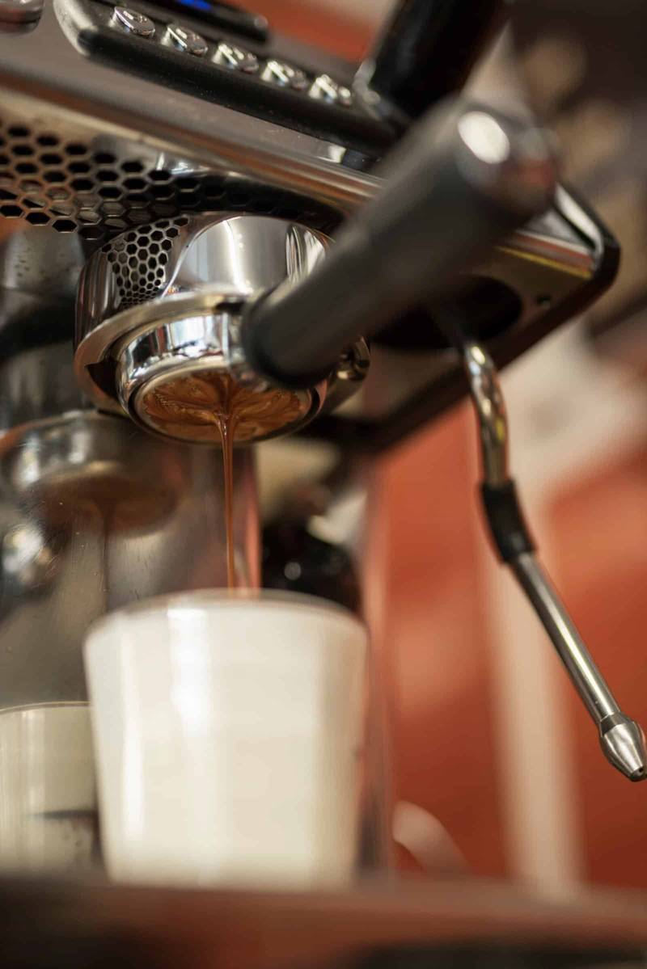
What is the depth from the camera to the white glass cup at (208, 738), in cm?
23.8
